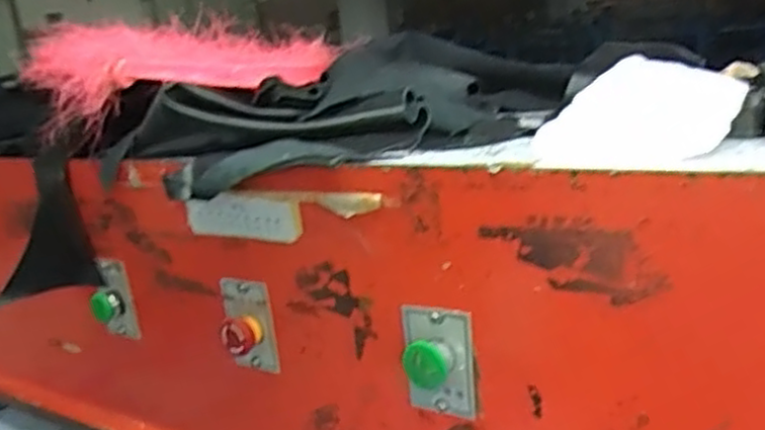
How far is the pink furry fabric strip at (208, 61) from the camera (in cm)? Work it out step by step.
Edge pixels: (19, 70), (339, 53)
Physical size ~ 34.1 cm
Apparent size = sqrt((339 - 19)**2 + (70 - 53)**2) = 320 px
Focal length ~ 720 px
Depth = focal length * physical size / apparent size = 720 * 34.1 / 320 = 76.7 cm
